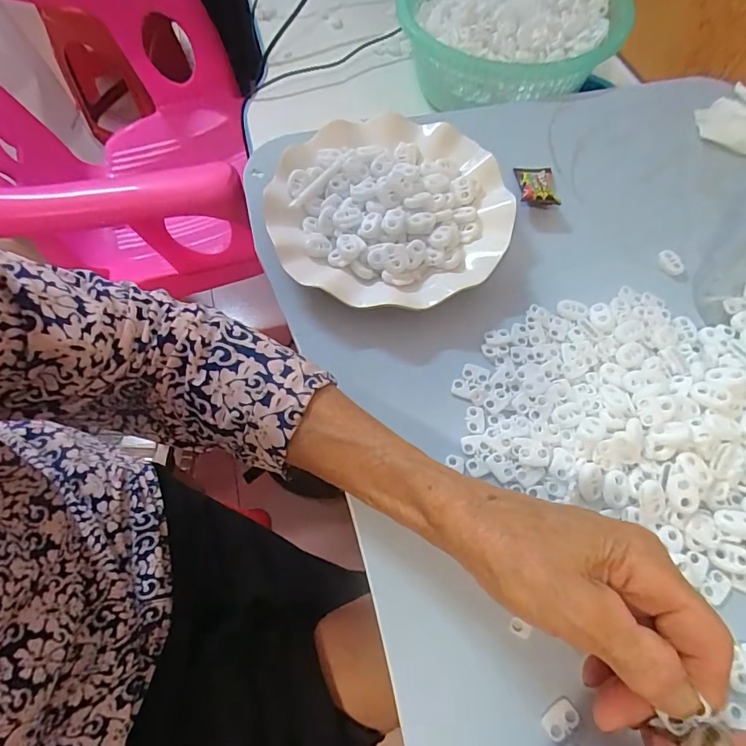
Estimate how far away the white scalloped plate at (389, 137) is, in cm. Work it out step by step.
Edge pixels: (264, 209), (516, 209)
Physical size ≈ 19.3 cm
Size in pixels = 516 − 264 = 252 px
Focal length ≈ 460 px
Distance = focal length × physical size ÷ size in pixels = 460 × 19.3 ÷ 252 = 35.2 cm
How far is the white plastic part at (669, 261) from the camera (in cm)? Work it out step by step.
Edge pixels: (671, 250), (671, 276)
Physical size ≈ 2.0 cm
Size in pixels = 276 − 250 = 26 px
Distance = focal length × physical size ÷ size in pixels = 460 × 2.0 ÷ 26 = 35.4 cm
